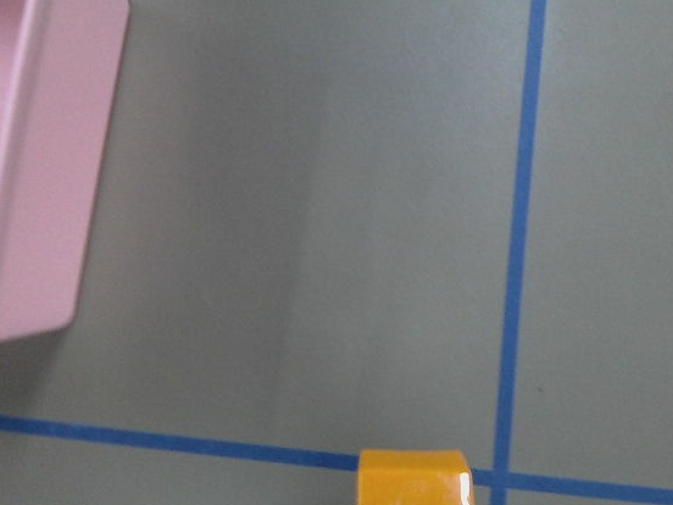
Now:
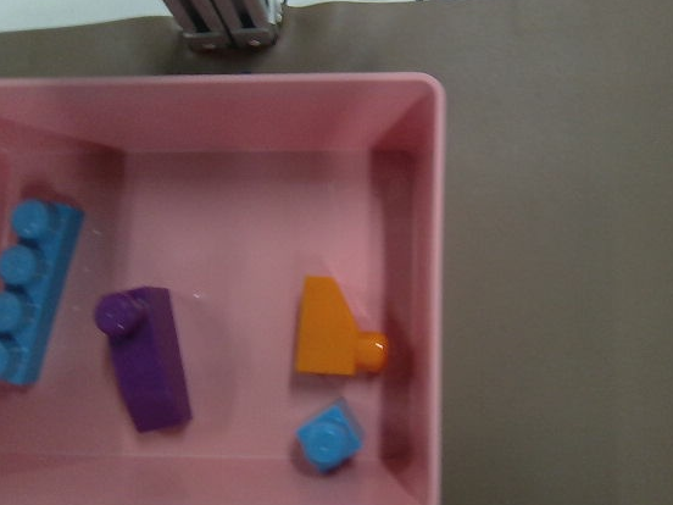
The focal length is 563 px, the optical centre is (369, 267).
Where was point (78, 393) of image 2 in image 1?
out of view
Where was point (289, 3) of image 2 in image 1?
out of view
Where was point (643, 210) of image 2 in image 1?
[361, 102]
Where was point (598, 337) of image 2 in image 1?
[286, 227]
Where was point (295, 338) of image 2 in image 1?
out of view
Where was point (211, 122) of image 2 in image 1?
out of view
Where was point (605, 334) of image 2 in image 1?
[294, 225]
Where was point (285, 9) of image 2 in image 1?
out of view
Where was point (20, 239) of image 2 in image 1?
out of view
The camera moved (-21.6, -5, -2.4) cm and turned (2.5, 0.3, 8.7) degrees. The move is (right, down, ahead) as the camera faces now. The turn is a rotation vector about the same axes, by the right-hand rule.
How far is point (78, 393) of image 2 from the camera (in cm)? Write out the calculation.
Same point in image 1: out of view, so can't triangulate
Depth ≈ 40.0 cm
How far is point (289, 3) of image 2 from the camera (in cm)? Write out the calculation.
Same point in image 1: out of view, so can't triangulate
Depth ≈ 53.7 cm
